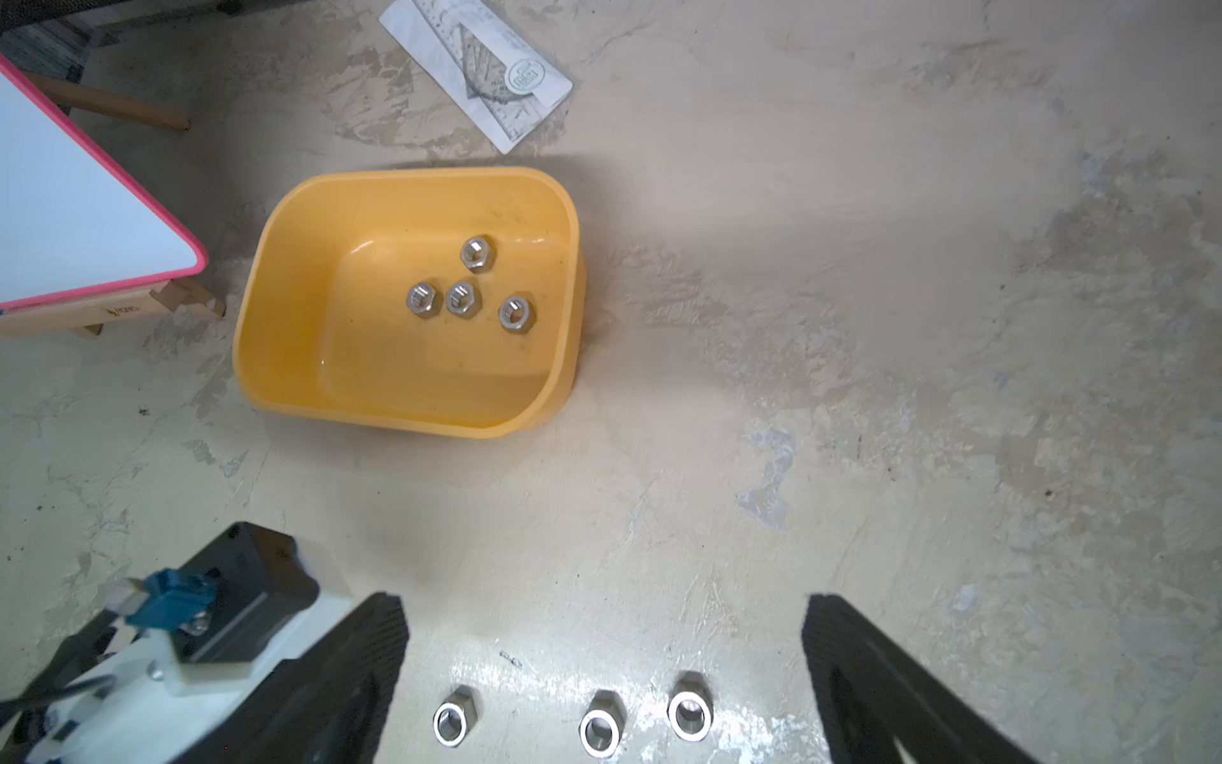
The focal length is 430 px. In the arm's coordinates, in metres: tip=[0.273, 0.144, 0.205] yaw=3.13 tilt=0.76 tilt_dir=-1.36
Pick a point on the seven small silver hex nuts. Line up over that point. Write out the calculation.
Seven small silver hex nuts: at (462, 298)
Going straight down, the gripper lands at: (668, 548)
Error right in the picture ≈ -0.157 m
Error up in the picture ≈ 0.172 m
Picture right, in the arm's axes = (cos(yaw), sin(yaw)) = (cos(3.13), sin(3.13)) = (-1.000, 0.012)
Picture up, in the arm's axes = (-sin(yaw), cos(yaw)) = (-0.012, -1.000)
Move = error right * picture right + error up * picture up = -0.157 * (-1.000, 0.012) + 0.172 * (-0.012, -1.000) = (0.155, -0.174) m
Target = tip + move = (0.273, 0.144) + (0.155, -0.174) = (0.428, -0.030) m
Distance to move = sqrt(0.155^2 + (-0.174)^2) = 0.233 m
Lined up already (within 0.02 m)? 0.233 >= 0.02, so no
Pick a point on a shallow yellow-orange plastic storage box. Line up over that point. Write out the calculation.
Shallow yellow-orange plastic storage box: at (284, 317)
Going straight down, the gripper lands at: (668, 548)
Error right in the picture ≈ -0.289 m
Error up in the picture ≈ 0.154 m
Picture right, in the arm's axes = (cos(yaw), sin(yaw)) = (cos(3.13), sin(3.13)) = (-1.000, 0.012)
Picture up, in the arm's axes = (-sin(yaw), cos(yaw)) = (-0.012, -1.000)
Move = error right * picture right + error up * picture up = -0.289 * (-1.000, 0.012) + 0.154 * (-0.012, -1.000) = (0.287, -0.157) m
Target = tip + move = (0.273, 0.144) + (0.287, -0.157) = (0.560, -0.013) m
Distance to move = sqrt(0.287^2 + (-0.157)^2) = 0.327 m
Lined up already (within 0.02 m)? 0.327 >= 0.02, so no
